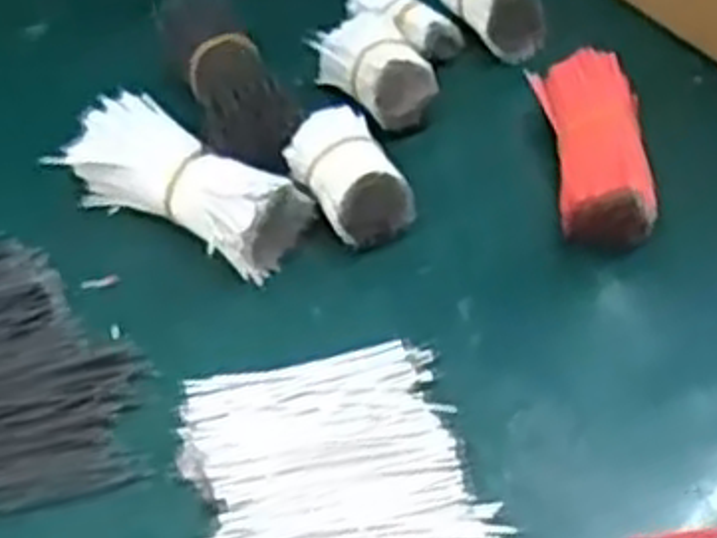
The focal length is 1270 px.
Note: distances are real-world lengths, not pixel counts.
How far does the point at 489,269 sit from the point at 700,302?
0.276 feet

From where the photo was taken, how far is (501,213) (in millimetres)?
528

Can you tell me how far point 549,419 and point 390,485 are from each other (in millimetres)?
66

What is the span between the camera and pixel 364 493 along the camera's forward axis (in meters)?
0.437

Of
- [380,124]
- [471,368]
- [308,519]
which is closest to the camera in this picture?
[308,519]

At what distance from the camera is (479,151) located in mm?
558

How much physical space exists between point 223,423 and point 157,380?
0.111 feet

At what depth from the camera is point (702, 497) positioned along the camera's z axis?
43.9cm

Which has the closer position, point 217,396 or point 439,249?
point 217,396

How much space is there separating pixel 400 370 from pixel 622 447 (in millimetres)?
86

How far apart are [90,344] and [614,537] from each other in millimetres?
204

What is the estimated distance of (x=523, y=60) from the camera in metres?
0.586

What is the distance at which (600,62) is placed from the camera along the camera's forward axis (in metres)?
0.548

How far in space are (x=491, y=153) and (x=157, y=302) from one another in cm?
16.1

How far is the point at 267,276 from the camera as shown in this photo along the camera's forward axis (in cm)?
50.7

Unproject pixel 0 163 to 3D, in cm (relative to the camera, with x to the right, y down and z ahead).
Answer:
(-14.8, -4.4, 54.5)

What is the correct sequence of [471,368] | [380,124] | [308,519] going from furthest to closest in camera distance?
[380,124] → [471,368] → [308,519]

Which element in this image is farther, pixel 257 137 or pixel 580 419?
pixel 257 137

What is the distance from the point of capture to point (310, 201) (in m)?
0.516

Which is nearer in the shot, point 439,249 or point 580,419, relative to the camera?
point 580,419

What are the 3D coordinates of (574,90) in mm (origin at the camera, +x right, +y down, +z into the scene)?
(93, -77, 544)

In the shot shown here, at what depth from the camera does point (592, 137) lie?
52.5 centimetres

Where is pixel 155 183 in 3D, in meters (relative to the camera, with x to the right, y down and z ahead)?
(-0.080, -0.034, 0.514)
